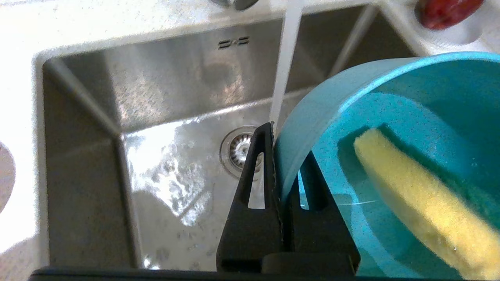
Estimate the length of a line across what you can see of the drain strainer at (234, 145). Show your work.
True size ≈ 9.7 cm
Edges: (227, 171), (241, 126)
Size in pixels = √((241 − 227)² + (171 − 126)²) = 47 px
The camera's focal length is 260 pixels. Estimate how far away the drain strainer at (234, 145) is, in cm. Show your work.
Depth = focal length × true size ÷ size in pixels = 260 × 9.7 ÷ 47 = 53.7 cm
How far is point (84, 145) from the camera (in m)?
0.343
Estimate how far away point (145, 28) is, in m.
0.342
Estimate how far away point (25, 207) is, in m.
0.225
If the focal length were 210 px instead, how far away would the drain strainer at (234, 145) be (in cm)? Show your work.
Depth = focal length × true size ÷ size in pixels = 210 × 9.7 ÷ 47 = 43.3 cm
